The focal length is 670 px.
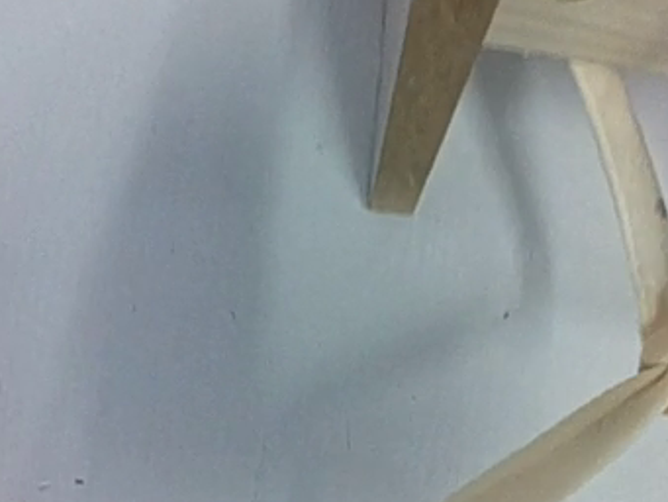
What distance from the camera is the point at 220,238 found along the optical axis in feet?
0.620

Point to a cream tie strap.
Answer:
[531,477]

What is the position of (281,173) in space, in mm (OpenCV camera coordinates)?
(-15, -23, 194)

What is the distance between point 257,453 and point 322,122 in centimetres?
9.8

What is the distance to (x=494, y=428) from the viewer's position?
176mm

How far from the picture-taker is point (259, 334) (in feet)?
0.598

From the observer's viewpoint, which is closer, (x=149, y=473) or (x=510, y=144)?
(x=149, y=473)

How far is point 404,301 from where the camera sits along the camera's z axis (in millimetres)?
185

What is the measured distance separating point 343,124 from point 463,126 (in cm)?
3.6

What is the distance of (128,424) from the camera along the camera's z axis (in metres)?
0.175

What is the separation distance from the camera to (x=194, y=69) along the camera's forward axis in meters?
0.203

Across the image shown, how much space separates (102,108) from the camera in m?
0.199

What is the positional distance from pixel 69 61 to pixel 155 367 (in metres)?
0.105

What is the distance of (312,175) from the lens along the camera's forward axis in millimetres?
194

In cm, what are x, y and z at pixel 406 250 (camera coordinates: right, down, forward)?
(2.1, 0.0, 18.9)

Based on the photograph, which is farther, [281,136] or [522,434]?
[281,136]
